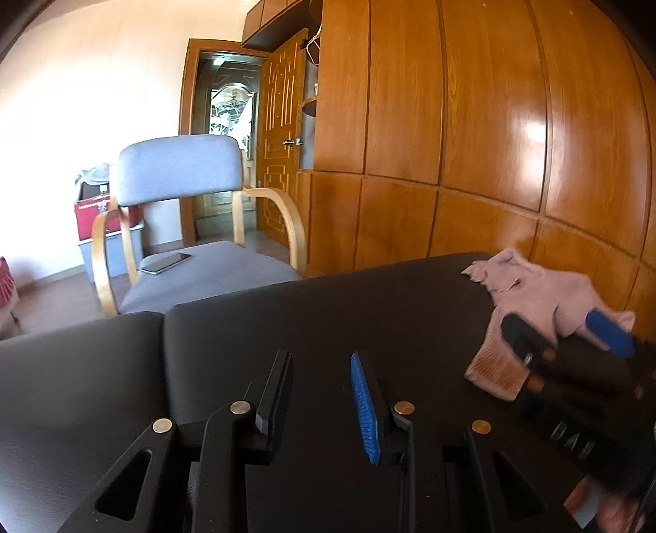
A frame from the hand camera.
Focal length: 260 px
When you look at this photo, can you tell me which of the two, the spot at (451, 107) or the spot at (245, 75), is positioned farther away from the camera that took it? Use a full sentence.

Between the spot at (451, 107) and the spot at (245, 75), the one lying at greater depth is the spot at (245, 75).

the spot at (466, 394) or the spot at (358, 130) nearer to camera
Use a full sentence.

Comparing how far the spot at (466, 394) and the spot at (358, 130) are from the camera, the nearer is the spot at (466, 394).

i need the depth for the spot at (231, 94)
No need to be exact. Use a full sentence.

Relative to the camera, the spot at (231, 94) sits at a depth of 248 centimeters.

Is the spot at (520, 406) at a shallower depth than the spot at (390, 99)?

yes

